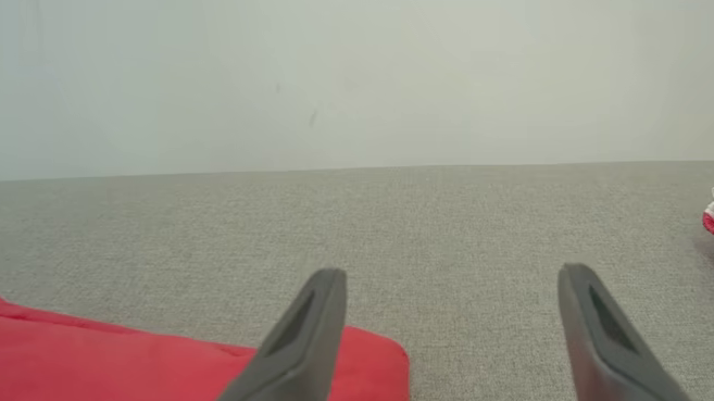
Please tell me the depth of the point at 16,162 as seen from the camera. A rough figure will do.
about 0.71 m

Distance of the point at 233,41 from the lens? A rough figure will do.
about 0.62 m

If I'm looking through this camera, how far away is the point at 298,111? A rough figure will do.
about 0.64 m

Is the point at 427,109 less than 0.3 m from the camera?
no

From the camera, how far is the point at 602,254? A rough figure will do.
about 0.30 m

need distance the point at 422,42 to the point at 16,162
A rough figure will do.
about 0.49 m

